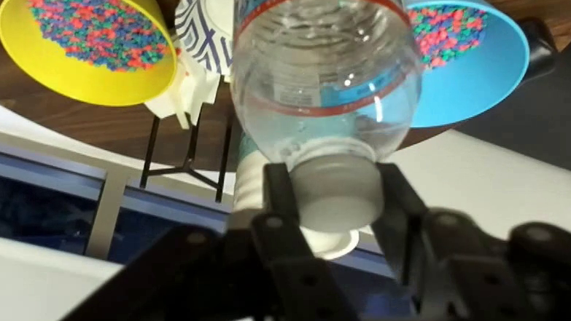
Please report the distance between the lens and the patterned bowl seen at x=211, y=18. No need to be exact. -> 0.54 metres
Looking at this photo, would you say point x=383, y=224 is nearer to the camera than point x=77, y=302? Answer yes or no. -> Yes
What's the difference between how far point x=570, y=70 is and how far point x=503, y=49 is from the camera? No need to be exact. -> 1.00 metres
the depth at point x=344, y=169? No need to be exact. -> 0.15 metres
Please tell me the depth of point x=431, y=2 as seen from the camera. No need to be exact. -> 0.45 metres
